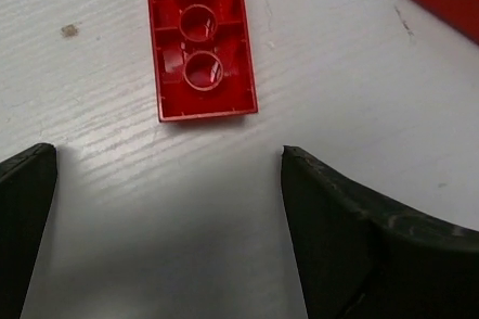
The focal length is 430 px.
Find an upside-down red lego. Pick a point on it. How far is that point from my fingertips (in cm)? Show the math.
Where the fingertips would meet: at (166, 155), depth ≈ 14.9 cm
Upside-down red lego: at (201, 24), depth ≈ 14.6 cm
Ahead = object depth - fingertip depth = 14.6 - 14.9 = -0.3 cm
Right of the fingertips ≈ 1.2 cm
Down from the fingertips ≈ -4.5 cm
Distance = √(ahead² + right² + down²) = √((-0.3)² + 1.2² + (-4.5)²) = 4.7 cm
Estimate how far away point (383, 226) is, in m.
0.078
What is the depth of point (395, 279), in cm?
6.8
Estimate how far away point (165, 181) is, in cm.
15.3
